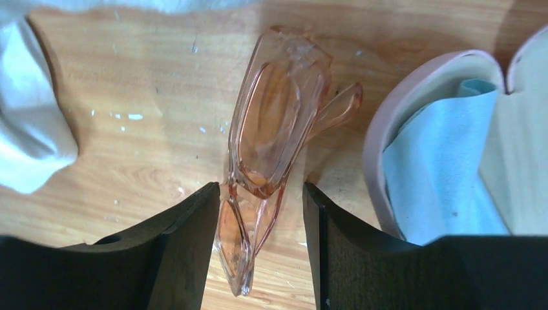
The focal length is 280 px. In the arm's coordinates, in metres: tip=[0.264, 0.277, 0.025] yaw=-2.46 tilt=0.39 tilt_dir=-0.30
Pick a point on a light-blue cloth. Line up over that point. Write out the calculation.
Light-blue cloth: at (442, 203)
Where the gripper would land: (260, 189)
Offset right in the picture ≈ 0.079 m
Offset up in the picture ≈ 0.021 m, after correcting for the viewing angle (in raw pixels, the point is below the landing spot)
Picture right, in the arm's axes = (cos(yaw), sin(yaw)) = (cos(-2.46), sin(-2.46)) = (-0.777, -0.630)
Picture up, in the arm's axes = (-sin(yaw), cos(yaw)) = (0.630, -0.777)
Move = offset right × picture right + offset up × picture up = 0.079 × (-0.777, -0.630) + 0.021 × (0.630, -0.777) = (-0.048, -0.066) m
New position = tip + move = (0.264, 0.277) + (-0.048, -0.066) = (0.216, 0.211) m
Length of the move = √((-0.048)² + (-0.066)²) = 0.082 m
Lined up before the move (within 0.02 m)? 0.082 ≥ 0.02, so no
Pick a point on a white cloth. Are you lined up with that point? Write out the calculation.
White cloth: at (39, 148)
Where the gripper would land: (260, 189)
Offset right in the picture ≈ -0.107 m
Offset up in the picture ≈ 0.025 m
Picture right, in the arm's axes = (cos(yaw), sin(yaw)) = (cos(-2.46), sin(-2.46)) = (-0.777, -0.630)
Picture up, in the arm's axes = (-sin(yaw), cos(yaw)) = (0.630, -0.777)
Move = offset right × picture right + offset up × picture up = -0.107 × (-0.777, -0.630) + 0.025 × (0.630, -0.777) = (0.099, 0.048) m
New position = tip + move = (0.264, 0.277) + (0.099, 0.048) = (0.363, 0.325) m
Length of the move = √(0.099² + 0.048²) = 0.110 m
Lined up (within 0.02 m)? 0.110 ≥ 0.02, so no
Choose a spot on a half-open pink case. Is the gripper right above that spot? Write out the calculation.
Half-open pink case: at (514, 158)
Where the gripper would land: (260, 189)
Offset right in the picture ≈ 0.104 m
Offset up in the picture ≈ 0.036 m
Picture right, in the arm's axes = (cos(yaw), sin(yaw)) = (cos(-2.46), sin(-2.46)) = (-0.777, -0.630)
Picture up, in the arm's axes = (-sin(yaw), cos(yaw)) = (0.630, -0.777)
Move = offset right × picture right + offset up × picture up = 0.104 × (-0.777, -0.630) + 0.036 × (0.630, -0.777) = (-0.058, -0.093) m
New position = tip + move = (0.264, 0.277) + (-0.058, -0.093) = (0.206, 0.184) m
Length of the move = √((-0.058)² + (-0.093)²) = 0.110 m
Lined up (within 0.02 m)? 0.110 ≥ 0.02, so no
